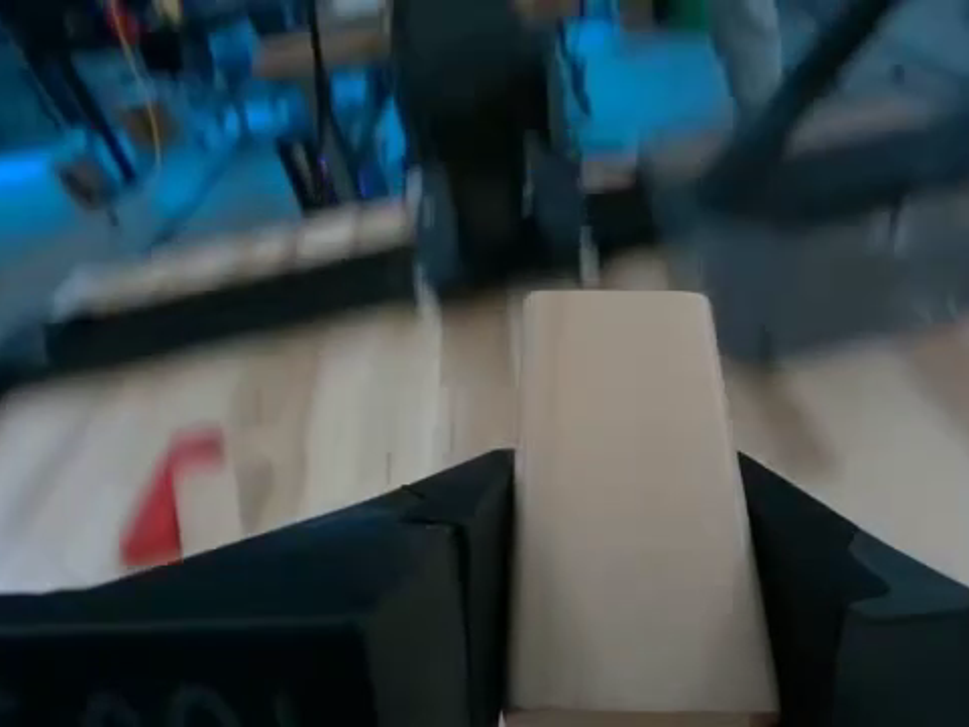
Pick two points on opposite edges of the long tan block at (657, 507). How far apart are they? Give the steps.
Physical size ≈ 2.9 cm
Edge pixels: (515, 507), (745, 507)
Size in the image = 745 - 515 = 230 px
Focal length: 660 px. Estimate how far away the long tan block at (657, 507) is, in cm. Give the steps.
Distance from the camera = focal length · physical size / size in the image = 660 · 2.9 / 230 = 8.3 cm
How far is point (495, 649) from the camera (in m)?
0.081
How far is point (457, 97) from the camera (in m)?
0.361
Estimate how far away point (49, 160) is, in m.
3.671
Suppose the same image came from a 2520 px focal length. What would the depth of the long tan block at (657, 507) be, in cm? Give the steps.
Distance from the camera = focal length · physical size / size in the image = 2520 · 2.9 / 230 = 31.8 cm
